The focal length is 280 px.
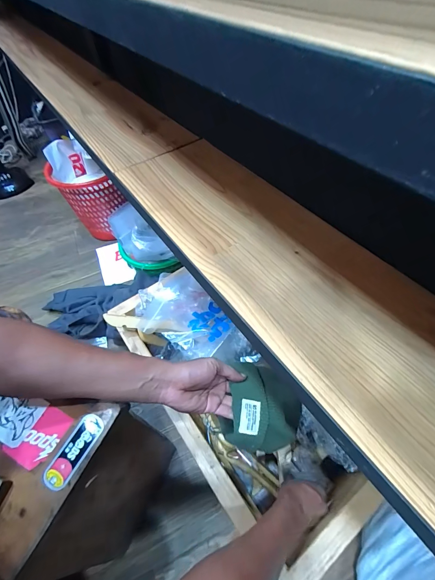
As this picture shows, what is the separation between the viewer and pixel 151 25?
16.5 cm

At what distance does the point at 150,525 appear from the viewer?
67.7 centimetres

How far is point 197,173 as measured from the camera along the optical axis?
1.566 feet

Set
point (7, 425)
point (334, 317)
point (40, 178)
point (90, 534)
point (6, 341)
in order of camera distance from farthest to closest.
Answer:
point (40, 178), point (90, 534), point (7, 425), point (6, 341), point (334, 317)

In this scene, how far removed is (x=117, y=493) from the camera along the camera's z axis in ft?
1.611

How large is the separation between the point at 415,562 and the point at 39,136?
107.12 inches

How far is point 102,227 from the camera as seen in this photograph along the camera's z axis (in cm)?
121.5

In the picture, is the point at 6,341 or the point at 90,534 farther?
the point at 90,534

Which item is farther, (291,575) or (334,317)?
(291,575)

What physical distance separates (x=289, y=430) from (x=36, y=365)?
0.374m

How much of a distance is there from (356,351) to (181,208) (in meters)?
0.305

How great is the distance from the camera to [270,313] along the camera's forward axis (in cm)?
30.1

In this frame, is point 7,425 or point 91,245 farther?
point 91,245

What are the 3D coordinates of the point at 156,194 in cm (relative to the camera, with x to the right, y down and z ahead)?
(-9.8, -15.6, 45.0)

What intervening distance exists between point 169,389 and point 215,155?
403 mm

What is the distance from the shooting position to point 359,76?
0.084m

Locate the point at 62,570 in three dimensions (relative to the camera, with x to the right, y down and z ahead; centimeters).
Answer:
(-23.0, 41.7, 41.0)

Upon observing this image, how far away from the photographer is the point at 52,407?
1.305 ft

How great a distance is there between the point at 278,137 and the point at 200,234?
41.1cm

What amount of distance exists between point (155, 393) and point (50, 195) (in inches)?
60.81

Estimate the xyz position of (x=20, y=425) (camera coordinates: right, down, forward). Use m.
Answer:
(-0.276, 0.191, 0.388)

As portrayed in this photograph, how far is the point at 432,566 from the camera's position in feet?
1.525

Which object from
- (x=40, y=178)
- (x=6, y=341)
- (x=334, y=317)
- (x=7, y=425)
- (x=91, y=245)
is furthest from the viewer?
(x=40, y=178)
